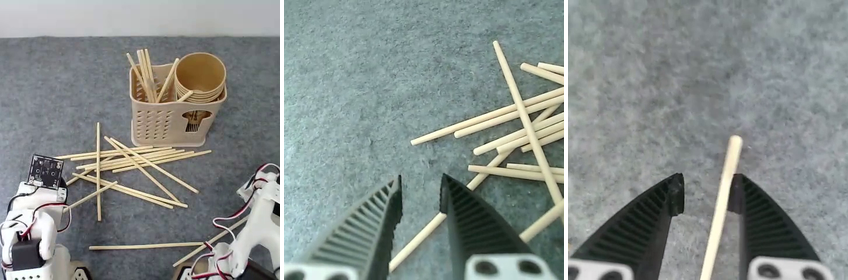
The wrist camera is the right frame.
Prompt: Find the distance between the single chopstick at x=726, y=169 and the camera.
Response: approx. 13.6 centimeters

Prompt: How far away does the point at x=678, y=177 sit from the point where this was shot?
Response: approx. 12.8 centimeters

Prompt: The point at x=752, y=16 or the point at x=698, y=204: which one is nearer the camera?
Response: the point at x=752, y=16

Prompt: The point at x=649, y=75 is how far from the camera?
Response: approx. 12.8 centimeters

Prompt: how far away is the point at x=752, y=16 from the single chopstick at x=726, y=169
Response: approx. 7.3 centimeters

